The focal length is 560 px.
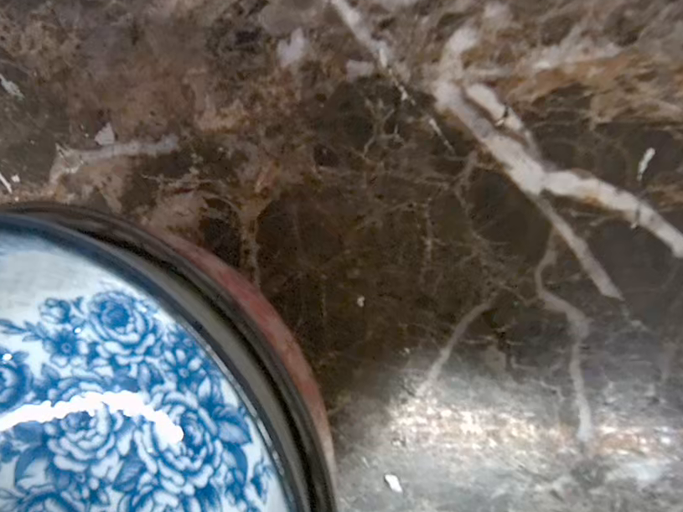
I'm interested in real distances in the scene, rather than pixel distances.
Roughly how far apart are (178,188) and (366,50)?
0.063 metres

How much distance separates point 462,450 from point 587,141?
0.079m

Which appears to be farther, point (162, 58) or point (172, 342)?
point (162, 58)

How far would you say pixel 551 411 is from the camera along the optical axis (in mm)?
144

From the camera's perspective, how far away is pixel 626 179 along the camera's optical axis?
0.430ft

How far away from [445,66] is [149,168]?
8.6 cm

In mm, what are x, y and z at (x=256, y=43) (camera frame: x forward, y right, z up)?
(146, -22, 52)

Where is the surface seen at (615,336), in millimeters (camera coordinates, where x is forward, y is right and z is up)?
(138, 64, -18)

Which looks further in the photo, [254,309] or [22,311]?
[22,311]

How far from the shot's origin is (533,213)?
0.137m

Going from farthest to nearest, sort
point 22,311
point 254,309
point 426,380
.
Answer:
point 426,380
point 22,311
point 254,309

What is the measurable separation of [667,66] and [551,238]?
0.136ft

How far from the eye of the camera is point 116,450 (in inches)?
5.68

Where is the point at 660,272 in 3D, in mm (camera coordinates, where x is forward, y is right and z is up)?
(133, 72, -4)

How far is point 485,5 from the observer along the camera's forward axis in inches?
5.18

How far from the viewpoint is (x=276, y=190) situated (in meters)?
0.152

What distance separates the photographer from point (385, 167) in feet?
0.472

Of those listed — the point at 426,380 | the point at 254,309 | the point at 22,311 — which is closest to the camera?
the point at 254,309

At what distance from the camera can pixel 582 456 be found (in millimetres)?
144

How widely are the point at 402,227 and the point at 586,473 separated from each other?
7.3 centimetres

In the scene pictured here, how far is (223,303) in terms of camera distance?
97mm

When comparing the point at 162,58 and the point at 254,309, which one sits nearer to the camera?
the point at 254,309

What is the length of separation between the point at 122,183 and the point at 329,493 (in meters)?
0.108
